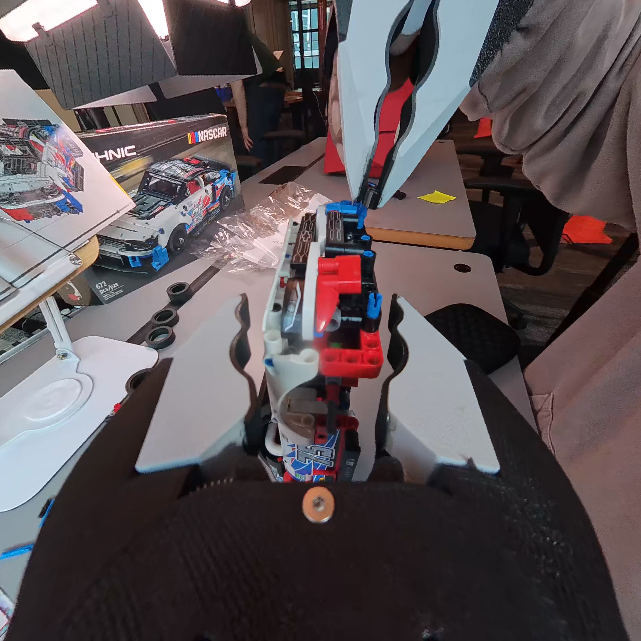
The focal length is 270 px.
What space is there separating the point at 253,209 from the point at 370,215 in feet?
1.000

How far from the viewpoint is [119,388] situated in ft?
1.246

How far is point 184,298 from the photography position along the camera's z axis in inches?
20.48

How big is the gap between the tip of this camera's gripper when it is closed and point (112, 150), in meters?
0.518

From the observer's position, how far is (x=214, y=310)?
1.657ft

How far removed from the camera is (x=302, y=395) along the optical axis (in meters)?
0.129

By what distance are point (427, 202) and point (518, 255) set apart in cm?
59.1

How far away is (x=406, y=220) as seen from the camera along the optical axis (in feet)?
2.288

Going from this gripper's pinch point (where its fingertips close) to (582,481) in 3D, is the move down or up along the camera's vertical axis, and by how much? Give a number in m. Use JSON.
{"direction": "down", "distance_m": 0.164}

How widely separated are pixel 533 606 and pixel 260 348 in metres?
0.412

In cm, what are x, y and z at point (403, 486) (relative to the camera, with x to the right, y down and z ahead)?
(1.6, 3.3, 5.3)

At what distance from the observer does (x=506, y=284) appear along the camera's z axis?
1714mm

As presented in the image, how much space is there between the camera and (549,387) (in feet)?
1.110

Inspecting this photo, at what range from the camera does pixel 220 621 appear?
3.8 centimetres

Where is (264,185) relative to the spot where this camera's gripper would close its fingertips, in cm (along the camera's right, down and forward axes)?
(-19.6, -46.4, 79.7)

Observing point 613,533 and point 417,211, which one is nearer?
point 613,533

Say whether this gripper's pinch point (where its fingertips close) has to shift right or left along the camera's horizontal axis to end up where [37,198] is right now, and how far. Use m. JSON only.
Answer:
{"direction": "left", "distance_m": 0.338}

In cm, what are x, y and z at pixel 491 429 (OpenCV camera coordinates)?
(4.3, 2.8, 6.8)

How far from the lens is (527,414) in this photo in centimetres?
33.8

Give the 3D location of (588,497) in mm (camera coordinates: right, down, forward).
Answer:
(238, 157, 238)

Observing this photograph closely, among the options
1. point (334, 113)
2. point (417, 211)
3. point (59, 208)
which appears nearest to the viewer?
point (334, 113)

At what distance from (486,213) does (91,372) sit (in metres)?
1.526

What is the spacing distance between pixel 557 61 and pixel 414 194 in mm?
663

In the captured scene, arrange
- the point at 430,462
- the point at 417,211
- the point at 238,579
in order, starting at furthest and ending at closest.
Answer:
1. the point at 417,211
2. the point at 430,462
3. the point at 238,579

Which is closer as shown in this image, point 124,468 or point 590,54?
point 124,468

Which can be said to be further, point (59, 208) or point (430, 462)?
point (59, 208)

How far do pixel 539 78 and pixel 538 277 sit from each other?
1991 millimetres
